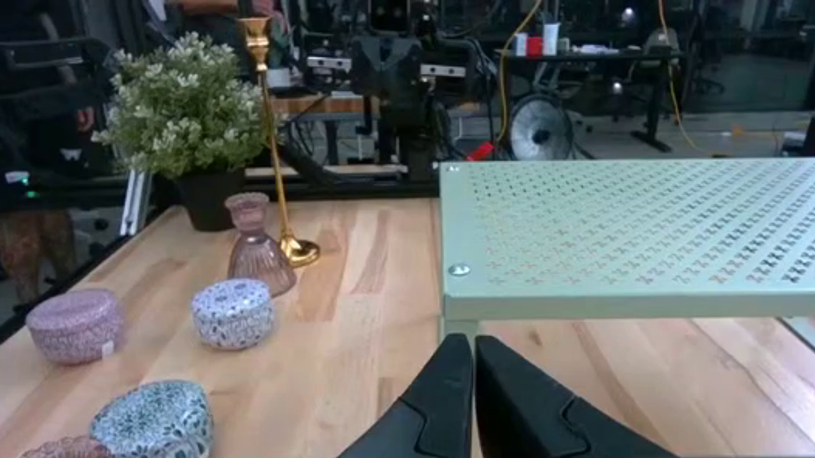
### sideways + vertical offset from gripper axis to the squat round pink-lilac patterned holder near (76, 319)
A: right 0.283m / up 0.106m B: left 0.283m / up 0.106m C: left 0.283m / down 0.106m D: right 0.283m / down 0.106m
C

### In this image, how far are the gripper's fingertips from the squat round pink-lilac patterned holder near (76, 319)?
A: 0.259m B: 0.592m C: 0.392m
C

